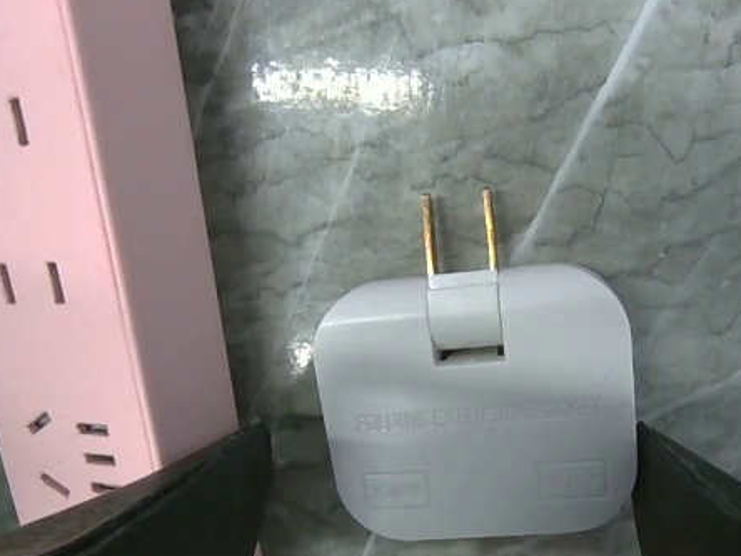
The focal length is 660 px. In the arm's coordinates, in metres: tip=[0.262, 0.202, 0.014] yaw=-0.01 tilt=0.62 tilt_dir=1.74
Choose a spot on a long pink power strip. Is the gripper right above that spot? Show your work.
Long pink power strip: pixel (82, 251)
Where the gripper would land: (446, 445)
Offset right in the picture ≈ -0.059 m
Offset up in the picture ≈ 0.045 m
Picture right, in the arm's axes = (cos(yaw), sin(yaw)) = (cos(-0.01), sin(-0.01)) = (1.000, -0.010)
Picture up, in the arm's axes = (-sin(yaw), cos(yaw)) = (0.010, 1.000)
Move = offset right × picture right + offset up × picture up = -0.059 × (1.000, -0.010) + 0.045 × (0.010, 1.000) = (-0.059, 0.046) m
New position = tip + move = (0.262, 0.202) + (-0.059, 0.046) = (0.203, 0.248) m
Distance to move = √((-0.059)² + 0.046²) = 0.075 m
Lined up (within 0.02 m)? 0.075 ≥ 0.02, so no
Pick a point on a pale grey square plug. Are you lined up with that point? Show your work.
Pale grey square plug: pixel (474, 401)
Where the gripper would land: (446, 445)
Offset right in the picture ≈ 0.008 m
Offset up in the picture ≈ 0.014 m
Picture right, in the arm's axes = (cos(yaw), sin(yaw)) = (cos(-0.01), sin(-0.01)) = (1.000, -0.010)
Picture up, in the arm's axes = (-sin(yaw), cos(yaw)) = (0.010, 1.000)
Move = offset right × picture right + offset up × picture up = 0.008 × (1.000, -0.010) + 0.014 × (0.010, 1.000) = (0.008, 0.014) m
New position = tip + move = (0.262, 0.202) + (0.008, 0.014) = (0.270, 0.216) m
Distance to move = √(0.008² + 0.014²) = 0.016 m
Lined up (within 0.02 m)? 0.016 < 0.02, so yes
